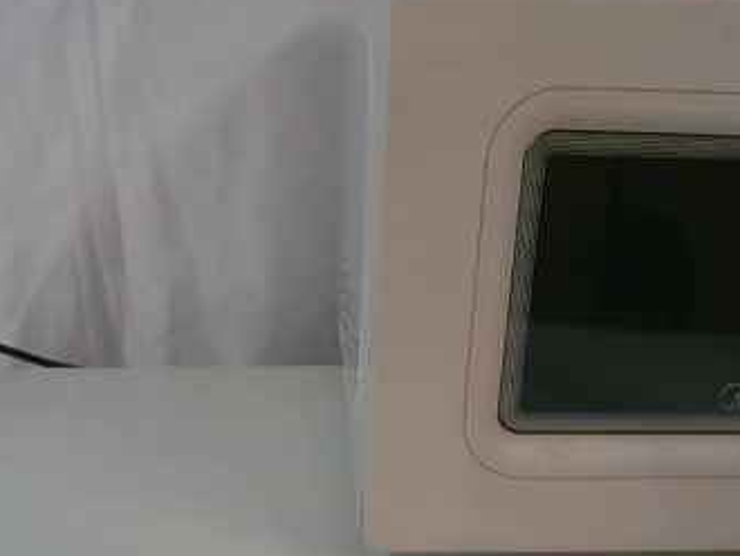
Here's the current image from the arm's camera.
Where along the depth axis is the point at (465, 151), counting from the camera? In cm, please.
Approx. 32.9 cm
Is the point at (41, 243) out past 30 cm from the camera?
Yes
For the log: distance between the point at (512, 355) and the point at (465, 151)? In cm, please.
Approx. 8.7 cm
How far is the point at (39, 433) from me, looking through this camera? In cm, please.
Approx. 52.1 cm
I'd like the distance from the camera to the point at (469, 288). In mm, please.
Approx. 347 mm
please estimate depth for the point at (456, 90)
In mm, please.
Approx. 322 mm
